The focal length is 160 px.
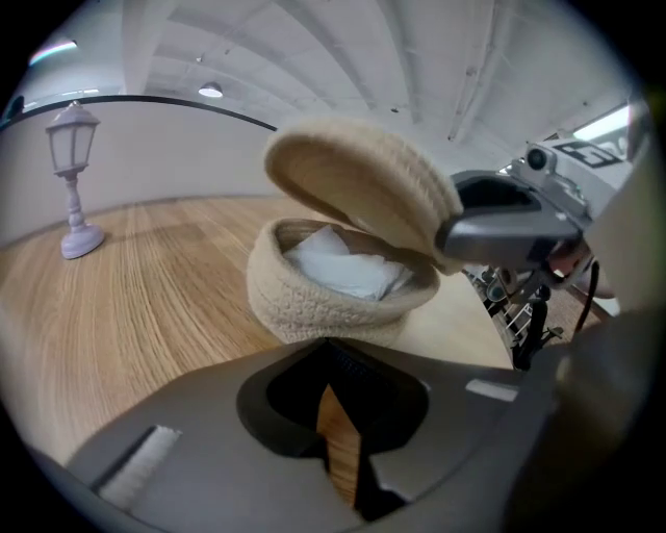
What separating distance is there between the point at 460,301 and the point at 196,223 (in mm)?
565

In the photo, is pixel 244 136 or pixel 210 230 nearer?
pixel 210 230

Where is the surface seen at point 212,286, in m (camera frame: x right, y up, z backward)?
(-0.117, -0.023, -0.136)

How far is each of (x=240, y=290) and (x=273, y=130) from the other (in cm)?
57.8

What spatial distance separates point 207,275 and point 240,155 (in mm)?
457

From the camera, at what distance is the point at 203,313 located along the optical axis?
109mm

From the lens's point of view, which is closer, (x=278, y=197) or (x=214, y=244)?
(x=214, y=244)

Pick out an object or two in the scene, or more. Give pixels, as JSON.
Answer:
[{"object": "box", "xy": [323, 303]}]

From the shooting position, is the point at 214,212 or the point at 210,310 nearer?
the point at 210,310

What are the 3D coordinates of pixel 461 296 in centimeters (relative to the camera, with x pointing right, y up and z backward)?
(33.4, -8.1, -32.5)

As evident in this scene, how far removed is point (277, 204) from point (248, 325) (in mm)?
446

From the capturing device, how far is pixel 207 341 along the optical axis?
3.64 inches

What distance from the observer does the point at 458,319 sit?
0.228 m

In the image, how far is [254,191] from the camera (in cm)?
51.2

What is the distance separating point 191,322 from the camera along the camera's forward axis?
9.9cm

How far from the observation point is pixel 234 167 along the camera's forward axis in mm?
402

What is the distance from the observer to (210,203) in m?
0.323

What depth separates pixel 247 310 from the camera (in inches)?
5.10
